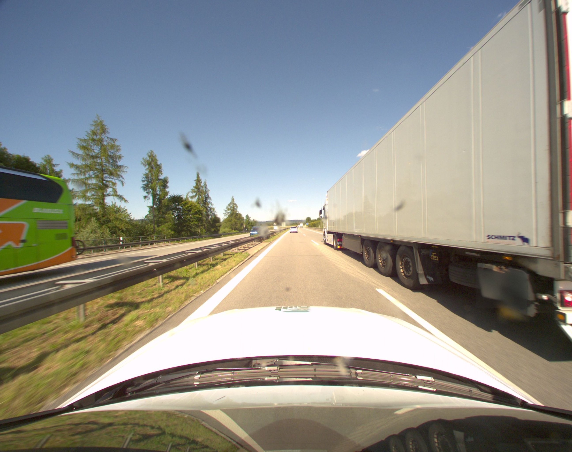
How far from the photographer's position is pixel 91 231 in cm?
1013

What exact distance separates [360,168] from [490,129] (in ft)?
17.5

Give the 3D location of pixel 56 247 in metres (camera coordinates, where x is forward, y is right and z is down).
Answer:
(8.60, -9.37, 0.92)

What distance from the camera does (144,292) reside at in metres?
4.80

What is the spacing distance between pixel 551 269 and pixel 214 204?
51881 millimetres

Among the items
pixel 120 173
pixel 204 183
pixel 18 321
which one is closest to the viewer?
pixel 18 321

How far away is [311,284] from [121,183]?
1137 inches

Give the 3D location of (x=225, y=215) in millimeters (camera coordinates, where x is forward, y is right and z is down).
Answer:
(69587, -21020, -2981)

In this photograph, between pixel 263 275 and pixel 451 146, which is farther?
pixel 263 275

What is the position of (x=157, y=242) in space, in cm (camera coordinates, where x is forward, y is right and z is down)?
(2469, -1526, 198)

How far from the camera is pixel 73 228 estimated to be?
9306 mm

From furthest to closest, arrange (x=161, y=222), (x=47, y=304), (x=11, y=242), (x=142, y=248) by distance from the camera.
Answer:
(x=161, y=222) > (x=142, y=248) > (x=11, y=242) > (x=47, y=304)

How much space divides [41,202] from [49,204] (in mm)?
270

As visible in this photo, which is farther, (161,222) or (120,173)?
(161,222)

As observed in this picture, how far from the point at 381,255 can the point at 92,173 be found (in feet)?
104

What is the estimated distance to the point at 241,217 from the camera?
236 feet

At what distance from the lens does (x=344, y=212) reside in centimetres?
1055

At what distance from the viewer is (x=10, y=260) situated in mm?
7190

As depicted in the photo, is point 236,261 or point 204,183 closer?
point 236,261

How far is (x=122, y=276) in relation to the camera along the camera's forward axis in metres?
3.80

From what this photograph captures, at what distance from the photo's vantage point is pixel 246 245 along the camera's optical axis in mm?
15411

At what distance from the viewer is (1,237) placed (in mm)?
6986

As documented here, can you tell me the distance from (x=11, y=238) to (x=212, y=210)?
4191 cm
